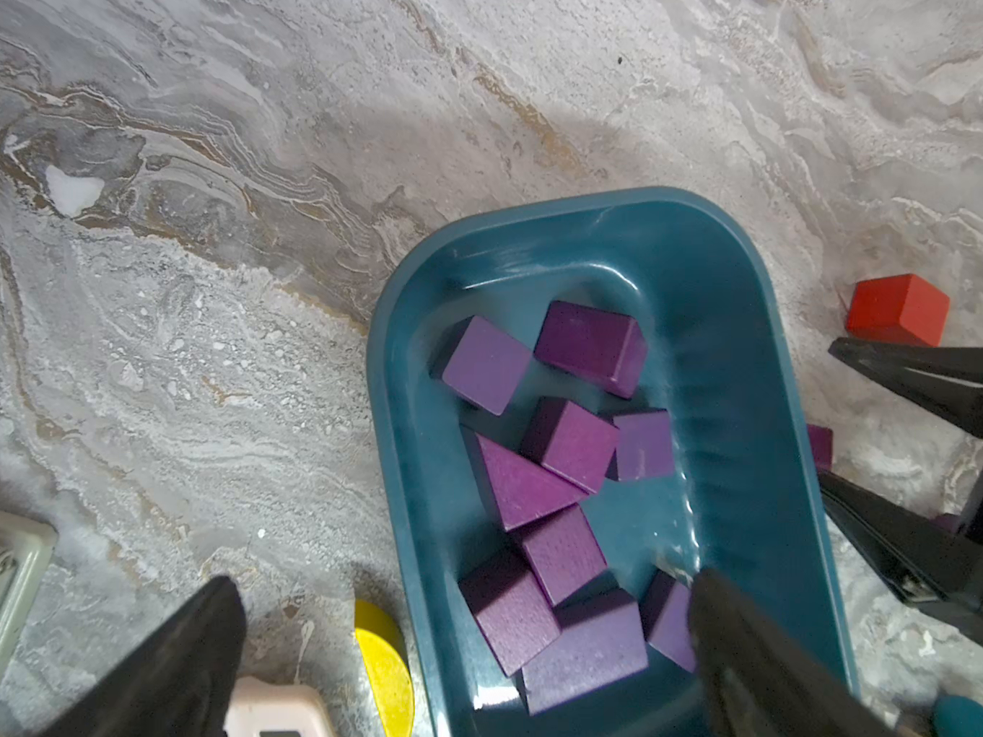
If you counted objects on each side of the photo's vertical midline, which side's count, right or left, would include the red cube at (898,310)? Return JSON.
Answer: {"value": "right"}
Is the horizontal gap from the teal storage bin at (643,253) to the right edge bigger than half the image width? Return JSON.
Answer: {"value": "no"}
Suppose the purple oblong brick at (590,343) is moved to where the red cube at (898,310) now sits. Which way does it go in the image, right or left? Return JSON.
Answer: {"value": "right"}
